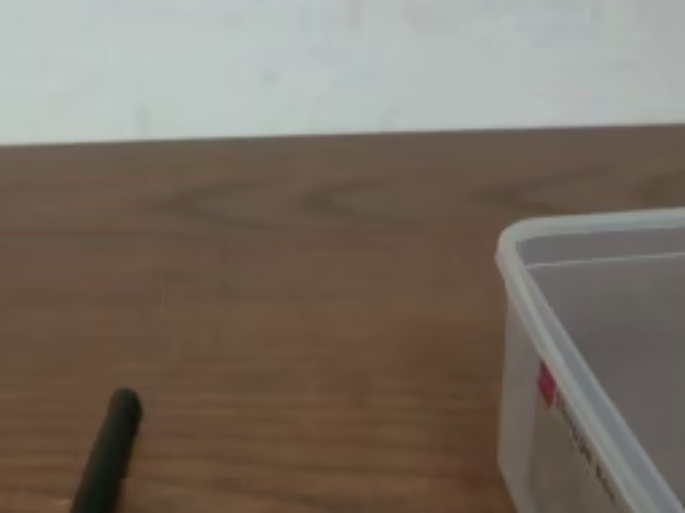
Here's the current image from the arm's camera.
Roughly how far is the point at [541, 326] from the point at [41, 73] in the actual scene?
Around 42.1 cm.
Give me the depth of the point at [216, 154].
Around 58.9 cm.
Taking the point at [541, 326] as the reference, how far behind it is the point at [138, 57] in depth?
Around 30.2 cm.
Is the point at [41, 73] further away from the camera than the point at [9, 428]?
Yes.
Determine whether the point at [205, 358] or the point at [420, 243] is closer to the camera.
The point at [205, 358].
